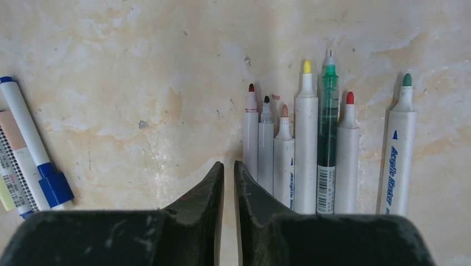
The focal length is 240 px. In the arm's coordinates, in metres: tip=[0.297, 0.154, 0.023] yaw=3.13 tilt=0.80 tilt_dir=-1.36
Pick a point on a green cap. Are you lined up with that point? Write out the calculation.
Green cap: at (407, 77)
Going straight down, the gripper lands at: (232, 164)
Error right in the image ≈ 0.097 m
Error up in the image ≈ 0.053 m
Image right, in the arm's axes = (cos(yaw), sin(yaw)) = (cos(3.13), sin(3.13)) = (-1.000, 0.012)
Image up, in the arm's axes = (-sin(yaw), cos(yaw)) = (-0.012, -1.000)
Move = error right * image right + error up * image up = 0.097 * (-1.000, 0.012) + 0.053 * (-0.012, -1.000) = (-0.098, -0.052) m
New position = tip + move = (0.297, 0.154) + (-0.098, -0.052) = (0.199, 0.102) m
Distance to move = sqrt((-0.098)^2 + (-0.052)^2) = 0.111 m
Lined up (within 0.02 m)? 0.111 >= 0.02, so no
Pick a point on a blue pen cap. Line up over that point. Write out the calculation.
Blue pen cap: at (53, 183)
Going straight down, the gripper lands at: (232, 164)
Error right in the image ≈ -0.138 m
Error up in the image ≈ -0.022 m
Image right, in the arm's axes = (cos(yaw), sin(yaw)) = (cos(3.13), sin(3.13)) = (-1.000, 0.012)
Image up, in the arm's axes = (-sin(yaw), cos(yaw)) = (-0.012, -1.000)
Move = error right * image right + error up * image up = -0.138 * (-1.000, 0.012) + (-0.022) * (-0.012, -1.000) = (0.138, 0.020) m
New position = tip + move = (0.297, 0.154) + (0.138, 0.020) = (0.435, 0.174) m
Distance to move = sqrt(0.138^2 + 0.020^2) = 0.139 m
Lined up before the move (within 0.02 m)? 0.139 >= 0.02, so no
